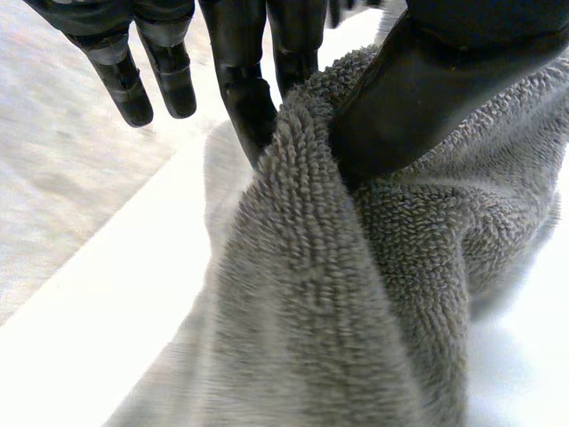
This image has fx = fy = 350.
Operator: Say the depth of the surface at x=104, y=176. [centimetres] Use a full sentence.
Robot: The surface at x=104, y=176 lies at roughly 60.6 cm from the camera.
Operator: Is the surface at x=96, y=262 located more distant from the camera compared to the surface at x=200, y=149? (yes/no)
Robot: no
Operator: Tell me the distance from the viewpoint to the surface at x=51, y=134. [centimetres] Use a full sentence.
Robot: The surface at x=51, y=134 lies at roughly 55.1 cm from the camera.
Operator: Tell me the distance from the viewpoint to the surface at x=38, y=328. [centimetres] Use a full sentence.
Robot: The surface at x=38, y=328 has a depth from the camera of 41.5 cm.
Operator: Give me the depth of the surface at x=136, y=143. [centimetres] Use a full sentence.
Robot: In this image, the depth of the surface at x=136, y=143 is roughly 64.4 cm.
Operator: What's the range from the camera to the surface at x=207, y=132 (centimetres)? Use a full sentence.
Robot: The scene depth at the surface at x=207, y=132 is 68.7 cm.
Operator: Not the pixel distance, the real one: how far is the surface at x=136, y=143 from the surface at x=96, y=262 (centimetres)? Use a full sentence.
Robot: The surface at x=96, y=262 lies at a distance from the surface at x=136, y=143 of about 25.8 cm.
